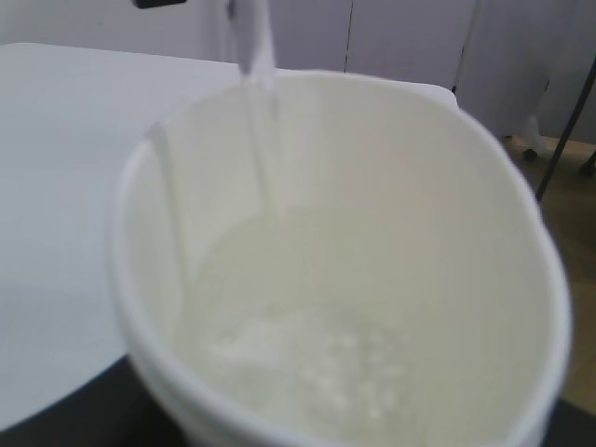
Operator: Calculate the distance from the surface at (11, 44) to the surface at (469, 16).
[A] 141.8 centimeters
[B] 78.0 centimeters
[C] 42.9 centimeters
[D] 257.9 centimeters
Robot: A
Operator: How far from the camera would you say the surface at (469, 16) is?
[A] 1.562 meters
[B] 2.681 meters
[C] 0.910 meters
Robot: A
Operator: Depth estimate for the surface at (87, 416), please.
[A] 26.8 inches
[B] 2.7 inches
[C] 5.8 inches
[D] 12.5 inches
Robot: B
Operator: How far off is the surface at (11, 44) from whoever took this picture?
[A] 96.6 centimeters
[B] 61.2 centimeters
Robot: B
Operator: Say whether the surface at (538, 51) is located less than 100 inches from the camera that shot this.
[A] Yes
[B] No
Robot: A
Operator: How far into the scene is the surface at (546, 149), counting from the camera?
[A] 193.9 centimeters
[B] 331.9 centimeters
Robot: A
